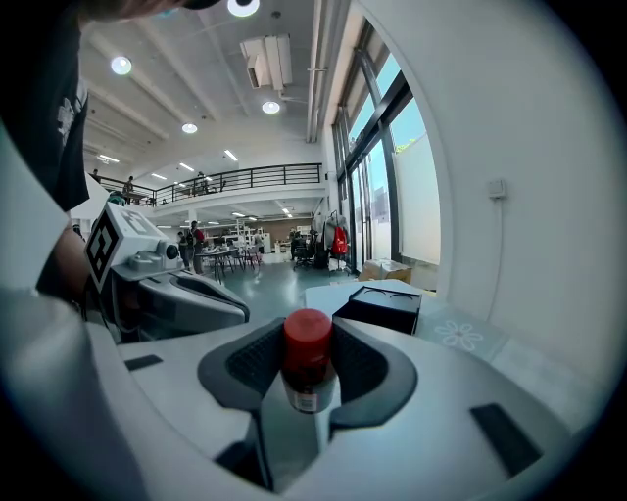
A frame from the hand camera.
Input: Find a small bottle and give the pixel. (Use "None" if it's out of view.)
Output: 308,341
